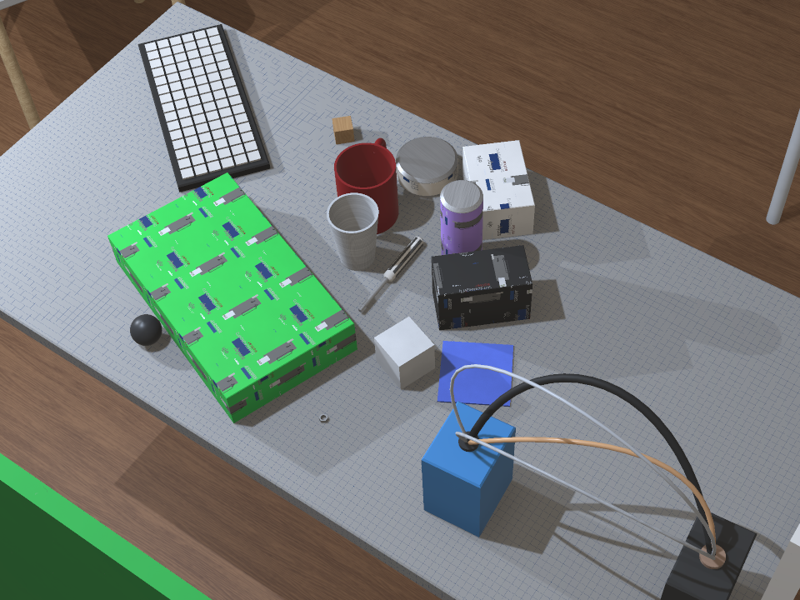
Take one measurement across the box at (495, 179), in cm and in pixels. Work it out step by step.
True span ≈ 12.8 cm
Edge pixels: (487, 144), (509, 236)
Span in pixels = √((509 − 487)² + (236 − 144)²) = 95 px
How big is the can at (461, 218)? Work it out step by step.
True span ≈ 9.3 cm
Edge pixels: (461, 180), (461, 252)
Span in pixels = 252 − 180 = 72 px
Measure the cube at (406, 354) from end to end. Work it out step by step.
True span ≈ 7.1 cm
Edge pixels: (390, 328), (420, 377)
Span in pixels = √((420 − 390)² + (377 − 328)²) = 57 px
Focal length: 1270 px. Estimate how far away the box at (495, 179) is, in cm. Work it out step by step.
Distance from the camera = focal length × true span / span in pixels = 1270 × 12.8 / 95 = 171.1 cm
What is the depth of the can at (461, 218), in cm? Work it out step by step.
Distance from the camera = focal length × true span / span in pixels = 1270 × 9.3 / 72 = 164.0 cm
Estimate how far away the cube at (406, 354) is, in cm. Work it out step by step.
Distance from the camera = focal length × true span / span in pixels = 1270 × 7.1 / 57 = 158.2 cm
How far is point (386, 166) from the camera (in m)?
1.678
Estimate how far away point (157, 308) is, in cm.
158.7
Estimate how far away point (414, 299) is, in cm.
162.7
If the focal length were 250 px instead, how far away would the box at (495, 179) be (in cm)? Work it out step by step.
Distance from the camera = focal length × true span / span in pixels = 250 × 12.8 / 95 = 33.7 cm
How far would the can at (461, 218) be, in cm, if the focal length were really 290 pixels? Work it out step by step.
Distance from the camera = focal length × true span / span in pixels = 290 × 9.3 / 72 = 37.5 cm
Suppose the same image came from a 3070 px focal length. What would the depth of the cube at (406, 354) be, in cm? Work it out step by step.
Distance from the camera = focal length × true span / span in pixels = 3070 × 7.1 / 57 = 382.4 cm
